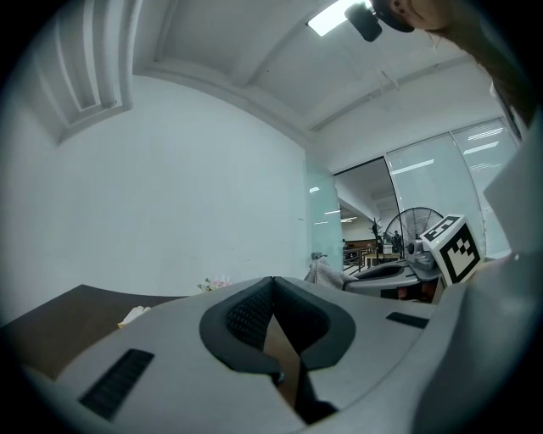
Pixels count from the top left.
Prompt: How far does the camera sit from the point at column 308, row 149?
Response: The point at column 308, row 149 lies at roughly 7.8 ft from the camera.

Prompt: From the camera, how far is the point at column 275, row 102?
Response: The photo places the point at column 275, row 102 at a depth of 6.5 ft.

Prompt: distance from the point at column 352, row 208 to the point at column 343, row 153?
Response: The straight-line distance between the point at column 352, row 208 and the point at column 343, row 153 is 5.9 ft.

Prompt: Measure the point at column 275, row 102 to the point at column 305, row 128, straight line.
Response: Taking depth into account, the point at column 275, row 102 and the point at column 305, row 128 are 2.9 ft apart.

Prompt: The point at column 352, row 208 vs the point at column 343, row 153, which is nearer the lens?
Response: Looking at the point at column 352, row 208 and the point at column 343, row 153, the camera sits closer to the point at column 343, row 153.

